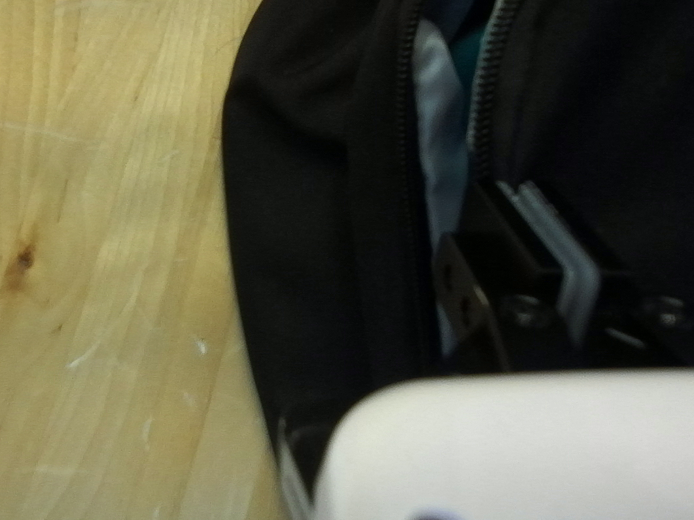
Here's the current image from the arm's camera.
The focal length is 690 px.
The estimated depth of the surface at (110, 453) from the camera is 23.7 centimetres.
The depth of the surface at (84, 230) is 22.8 centimetres.
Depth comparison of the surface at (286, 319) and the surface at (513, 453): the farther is the surface at (286, 319).
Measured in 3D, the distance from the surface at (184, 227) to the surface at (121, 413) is 7.0 centimetres.
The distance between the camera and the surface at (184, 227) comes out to 24.8 centimetres.
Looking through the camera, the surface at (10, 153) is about 21.2 centimetres away.
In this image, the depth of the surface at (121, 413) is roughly 23.8 centimetres.
